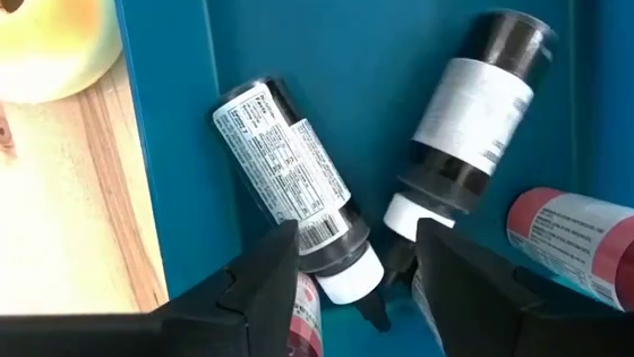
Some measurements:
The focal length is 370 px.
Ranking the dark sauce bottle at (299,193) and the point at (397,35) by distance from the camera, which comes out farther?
the point at (397,35)
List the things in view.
Labelled bottles, blue bin, black gripper fingers, wooden surface, round yellowish object
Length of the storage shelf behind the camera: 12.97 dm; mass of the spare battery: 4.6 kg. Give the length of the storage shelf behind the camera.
12.97 dm
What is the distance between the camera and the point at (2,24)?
5.4 in
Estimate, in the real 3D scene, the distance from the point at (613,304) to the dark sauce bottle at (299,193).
4.5 in
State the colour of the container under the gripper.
Blue
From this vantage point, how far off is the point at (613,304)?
4.6 in
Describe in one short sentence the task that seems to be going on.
The gripper seems to be picking up bottles from a bin or placing them in it.
